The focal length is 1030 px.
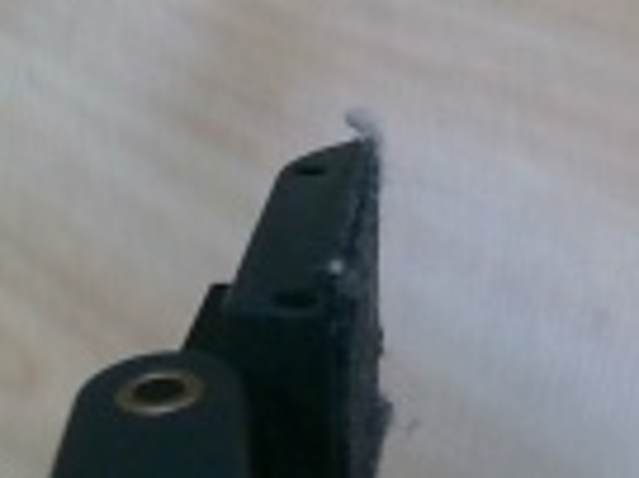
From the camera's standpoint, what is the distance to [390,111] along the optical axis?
0.603ft

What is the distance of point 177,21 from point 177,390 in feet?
0.413

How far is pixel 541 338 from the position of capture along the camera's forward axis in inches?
6.66

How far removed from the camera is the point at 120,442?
6.8 cm

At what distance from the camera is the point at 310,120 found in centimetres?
18.3

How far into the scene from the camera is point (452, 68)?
0.616 feet

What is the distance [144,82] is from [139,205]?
2.4cm

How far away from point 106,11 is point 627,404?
114mm

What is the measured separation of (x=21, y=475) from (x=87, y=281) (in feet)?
0.101

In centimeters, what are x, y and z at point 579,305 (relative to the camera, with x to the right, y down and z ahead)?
(4.4, 1.1, 17.2)

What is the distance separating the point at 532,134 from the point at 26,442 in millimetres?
98

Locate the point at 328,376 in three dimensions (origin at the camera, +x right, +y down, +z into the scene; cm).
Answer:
(0.1, 1.0, 7.8)

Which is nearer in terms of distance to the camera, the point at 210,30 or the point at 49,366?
the point at 49,366

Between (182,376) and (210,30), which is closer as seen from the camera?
(182,376)

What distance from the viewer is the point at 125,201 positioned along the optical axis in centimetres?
17.5

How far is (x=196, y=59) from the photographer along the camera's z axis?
186mm

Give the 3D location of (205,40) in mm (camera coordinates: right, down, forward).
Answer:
(-20, -36, 187)

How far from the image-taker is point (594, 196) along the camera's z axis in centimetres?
18.0

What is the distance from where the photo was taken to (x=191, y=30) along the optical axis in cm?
18.8

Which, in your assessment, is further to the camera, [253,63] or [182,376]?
[253,63]

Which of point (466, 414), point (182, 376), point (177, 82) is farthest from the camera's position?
point (177, 82)

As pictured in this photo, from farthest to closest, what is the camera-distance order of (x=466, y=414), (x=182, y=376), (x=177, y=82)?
1. (x=177, y=82)
2. (x=466, y=414)
3. (x=182, y=376)

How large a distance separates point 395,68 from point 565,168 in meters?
0.036
